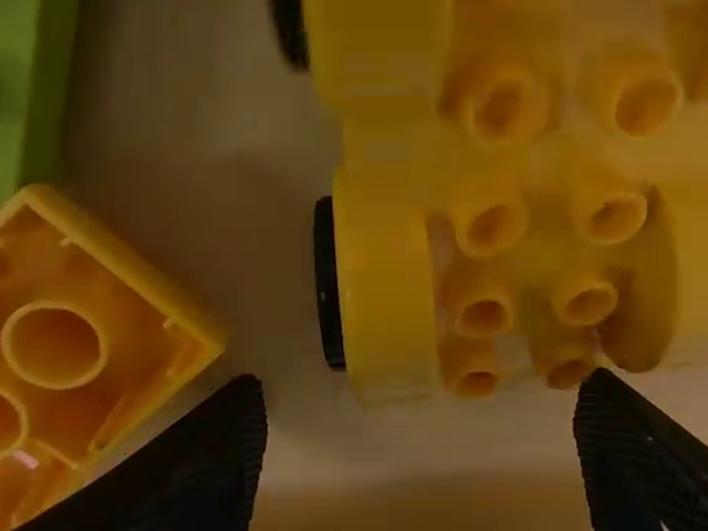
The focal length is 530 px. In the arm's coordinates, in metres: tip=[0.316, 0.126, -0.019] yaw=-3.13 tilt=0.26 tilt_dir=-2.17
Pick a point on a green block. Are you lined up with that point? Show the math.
Green block: at (22, 30)
Spot straight below the gripper: (414, 370)
Gap right in the image ≈ -0.052 m
Gap up in the image ≈ 0.063 m
Image right, in the arm's axes = (cos(yaw), sin(yaw)) = (cos(-3.13), sin(-3.13)) = (-1.000, -0.012)
Image up, in the arm's axes = (-sin(yaw), cos(yaw)) = (0.012, -1.000)
Move = gap right * image right + gap up * image up = -0.052 * (-1.000, -0.012) + 0.063 * (0.012, -1.000) = (0.053, -0.062) m
Goal = tip + move = (0.316, 0.126) + (0.053, -0.062) = (0.369, 0.064) m
Distance to move = sqrt(0.053^2 + (-0.062)^2) = 0.082 m
Lined up (within 0.02 m)? 0.082 >= 0.02, so no
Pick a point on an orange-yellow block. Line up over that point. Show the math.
Orange-yellow block: at (56, 342)
Spot straight below the gripper: (414, 370)
Gap right in the image ≈ -0.053 m
Gap up in the image ≈ 0.022 m
Image right, in the arm's axes = (cos(yaw), sin(yaw)) = (cos(-3.13), sin(-3.13)) = (-1.000, -0.012)
Image up, in the arm's axes = (-sin(yaw), cos(yaw)) = (0.012, -1.000)
Move = gap right * image right + gap up * image up = -0.053 * (-1.000, -0.012) + 0.022 * (0.012, -1.000) = (0.053, -0.021) m
Goal = tip + move = (0.316, 0.126) + (0.053, -0.021) = (0.369, 0.105) m
Distance to move = sqrt(0.053^2 + (-0.021)^2) = 0.057 m
Lined up before moving (within 0.02 m)? 0.057 >= 0.02, so no
